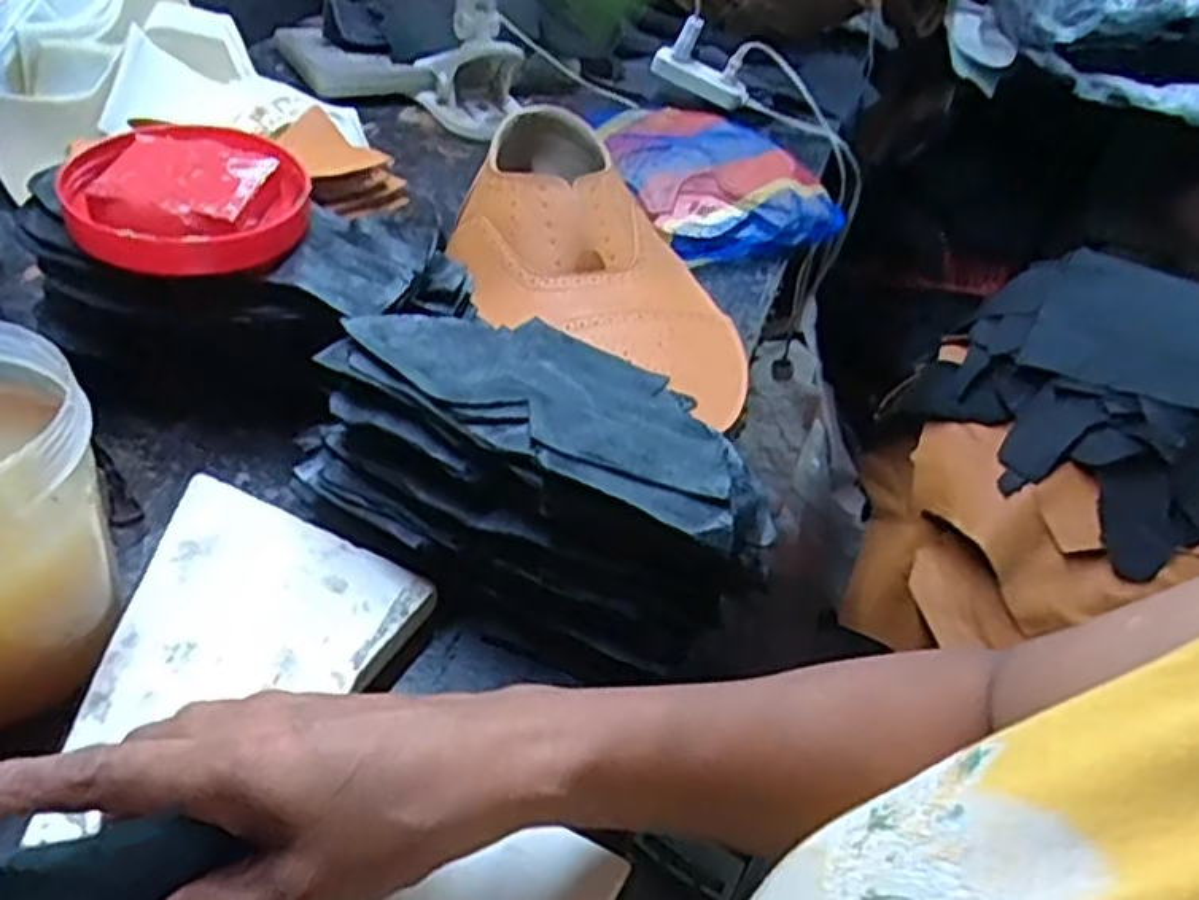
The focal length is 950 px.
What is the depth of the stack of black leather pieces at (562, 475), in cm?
44.9
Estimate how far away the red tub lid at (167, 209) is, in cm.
50.1
